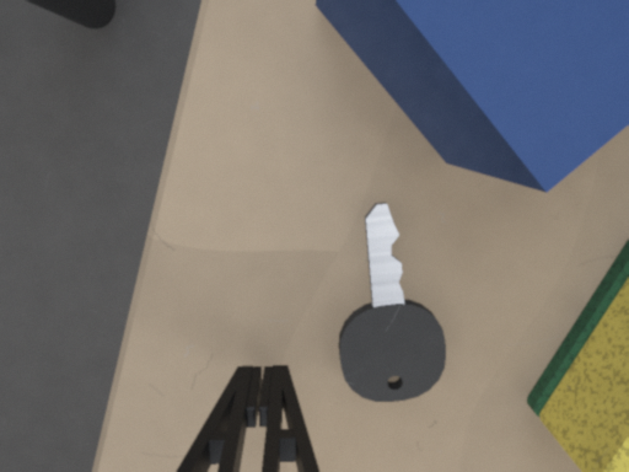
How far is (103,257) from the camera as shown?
101.2 centimetres

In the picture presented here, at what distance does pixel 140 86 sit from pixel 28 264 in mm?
461

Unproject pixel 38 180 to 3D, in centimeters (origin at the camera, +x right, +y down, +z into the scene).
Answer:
(-57.5, -11.7, 96.8)

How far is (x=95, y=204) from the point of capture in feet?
3.23

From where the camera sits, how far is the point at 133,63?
0.92 m

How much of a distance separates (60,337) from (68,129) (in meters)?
0.47

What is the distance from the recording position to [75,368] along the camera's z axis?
3.519 ft

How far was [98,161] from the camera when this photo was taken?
0.96 metres

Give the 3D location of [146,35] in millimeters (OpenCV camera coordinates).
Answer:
(-328, -392, 907)

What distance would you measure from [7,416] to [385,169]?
4.304ft

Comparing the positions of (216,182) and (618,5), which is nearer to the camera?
(618,5)

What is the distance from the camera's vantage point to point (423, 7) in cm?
5.8

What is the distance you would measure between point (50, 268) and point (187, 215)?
1059mm

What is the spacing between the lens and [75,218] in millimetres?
989

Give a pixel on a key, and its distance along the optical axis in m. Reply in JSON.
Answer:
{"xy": [390, 327], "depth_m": 0.114}

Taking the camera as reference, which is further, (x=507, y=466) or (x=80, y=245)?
(x=80, y=245)

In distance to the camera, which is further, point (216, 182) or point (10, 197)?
point (10, 197)

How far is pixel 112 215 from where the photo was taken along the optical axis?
99.0 cm
